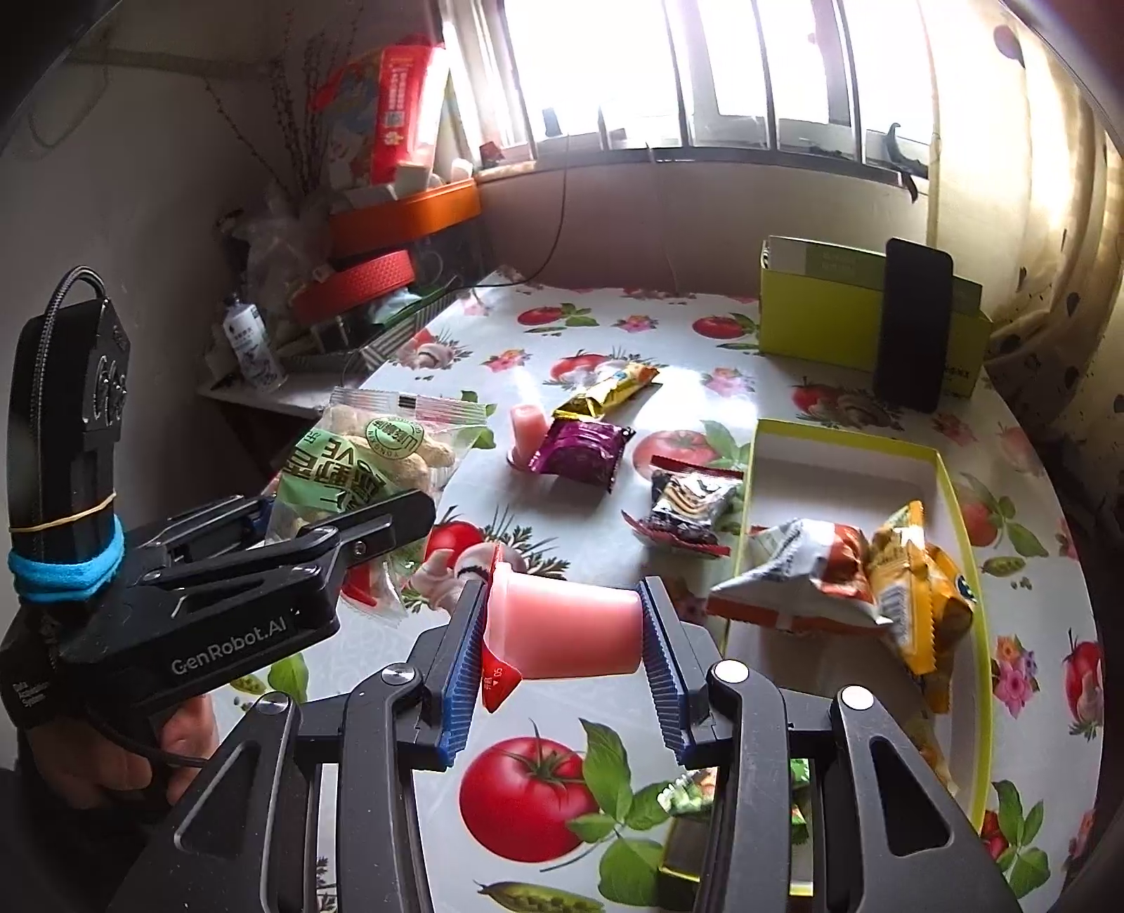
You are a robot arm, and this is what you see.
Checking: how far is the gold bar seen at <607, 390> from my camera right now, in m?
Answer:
0.352 m.
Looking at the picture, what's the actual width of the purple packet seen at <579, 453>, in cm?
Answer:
6.0 cm.
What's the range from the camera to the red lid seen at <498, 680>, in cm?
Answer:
9.7 cm.
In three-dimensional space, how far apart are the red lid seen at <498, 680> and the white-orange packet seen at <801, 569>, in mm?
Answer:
137 mm.
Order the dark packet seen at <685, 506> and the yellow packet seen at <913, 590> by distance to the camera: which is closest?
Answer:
The yellow packet.
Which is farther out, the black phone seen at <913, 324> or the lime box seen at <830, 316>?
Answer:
The lime box.
